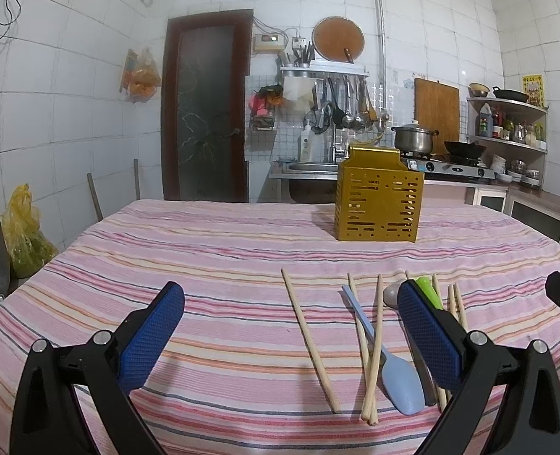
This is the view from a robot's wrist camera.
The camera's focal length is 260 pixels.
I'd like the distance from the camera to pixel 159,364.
18.0 centimetres
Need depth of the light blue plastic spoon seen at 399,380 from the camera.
16.4 centimetres
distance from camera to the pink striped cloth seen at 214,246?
41.3 centimetres
